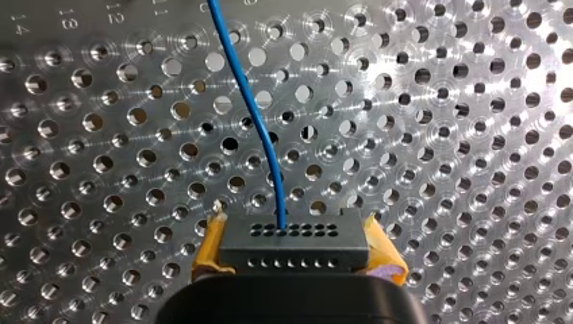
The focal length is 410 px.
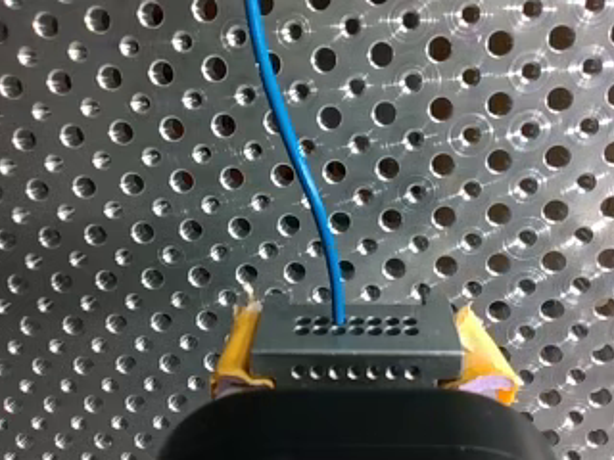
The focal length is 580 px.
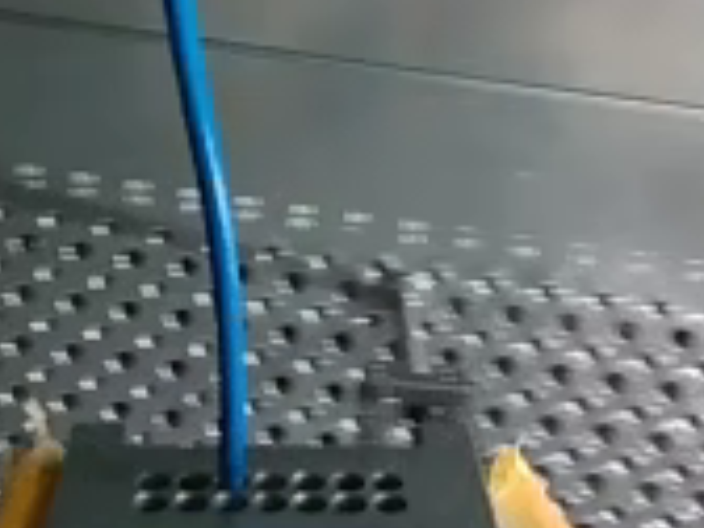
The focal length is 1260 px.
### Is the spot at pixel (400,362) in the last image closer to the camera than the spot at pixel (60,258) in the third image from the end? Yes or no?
no

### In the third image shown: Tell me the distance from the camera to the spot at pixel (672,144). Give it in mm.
447 mm

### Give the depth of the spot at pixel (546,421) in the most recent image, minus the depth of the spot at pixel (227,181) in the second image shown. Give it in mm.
246 mm

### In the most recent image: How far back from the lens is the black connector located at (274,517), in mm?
121 mm

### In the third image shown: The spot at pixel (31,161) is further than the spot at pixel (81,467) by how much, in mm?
320 mm

